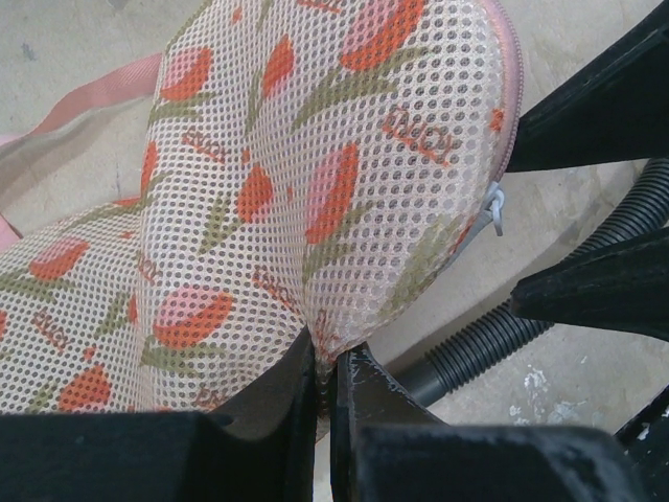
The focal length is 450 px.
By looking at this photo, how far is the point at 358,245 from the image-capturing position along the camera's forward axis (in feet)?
0.365

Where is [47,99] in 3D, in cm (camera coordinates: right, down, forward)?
(-15.7, -8.3, 25.4)

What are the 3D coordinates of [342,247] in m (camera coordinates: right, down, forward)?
(0.002, -0.001, 0.115)

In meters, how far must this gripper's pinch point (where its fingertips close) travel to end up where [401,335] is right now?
0.105

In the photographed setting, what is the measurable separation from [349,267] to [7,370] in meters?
0.168

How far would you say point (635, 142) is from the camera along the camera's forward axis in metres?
0.110

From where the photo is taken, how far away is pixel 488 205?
0.110 m

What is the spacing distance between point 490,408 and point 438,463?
0.771ft

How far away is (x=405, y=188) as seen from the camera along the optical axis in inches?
4.18

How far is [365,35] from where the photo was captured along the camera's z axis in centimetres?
12.2

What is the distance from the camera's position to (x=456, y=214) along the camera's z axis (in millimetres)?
101

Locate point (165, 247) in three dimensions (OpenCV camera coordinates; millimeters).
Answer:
(-63, -1, 173)

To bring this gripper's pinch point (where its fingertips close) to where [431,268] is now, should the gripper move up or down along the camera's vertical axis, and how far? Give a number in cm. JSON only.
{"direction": "up", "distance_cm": 2.2}

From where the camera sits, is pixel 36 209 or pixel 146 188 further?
pixel 36 209

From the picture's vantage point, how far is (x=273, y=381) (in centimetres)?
9.6

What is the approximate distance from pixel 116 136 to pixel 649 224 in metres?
0.291

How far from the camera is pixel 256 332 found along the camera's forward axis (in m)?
0.153

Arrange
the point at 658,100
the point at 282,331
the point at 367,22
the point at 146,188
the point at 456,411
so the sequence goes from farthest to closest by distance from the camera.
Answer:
1. the point at 456,411
2. the point at 146,188
3. the point at 282,331
4. the point at 367,22
5. the point at 658,100

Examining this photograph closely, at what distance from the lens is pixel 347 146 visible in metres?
0.120

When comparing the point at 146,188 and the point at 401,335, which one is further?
the point at 401,335

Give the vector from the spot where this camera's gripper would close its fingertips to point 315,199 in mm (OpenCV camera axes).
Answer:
(-5, -41, -21)

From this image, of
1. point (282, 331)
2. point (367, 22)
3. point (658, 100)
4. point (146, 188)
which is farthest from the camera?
point (146, 188)

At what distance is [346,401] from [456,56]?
0.082m

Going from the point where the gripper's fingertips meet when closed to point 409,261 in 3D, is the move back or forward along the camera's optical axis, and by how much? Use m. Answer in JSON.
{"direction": "back", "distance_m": 0.045}

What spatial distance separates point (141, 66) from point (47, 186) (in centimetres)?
8.3

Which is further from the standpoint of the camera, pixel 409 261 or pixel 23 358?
pixel 23 358

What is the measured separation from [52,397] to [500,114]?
19.8cm
